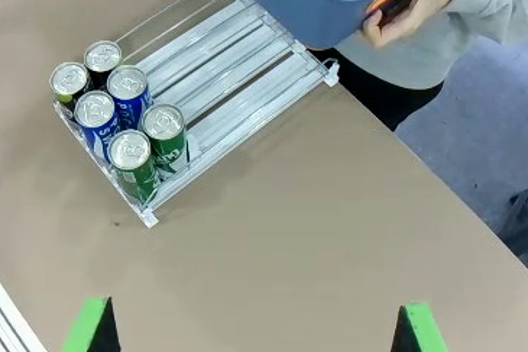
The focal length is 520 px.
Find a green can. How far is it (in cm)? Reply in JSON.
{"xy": [129, 148], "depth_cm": 60.7}
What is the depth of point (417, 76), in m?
0.86
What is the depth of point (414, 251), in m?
0.72
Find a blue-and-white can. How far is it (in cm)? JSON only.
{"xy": [94, 112], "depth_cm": 62.2}
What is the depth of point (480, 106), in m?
1.89
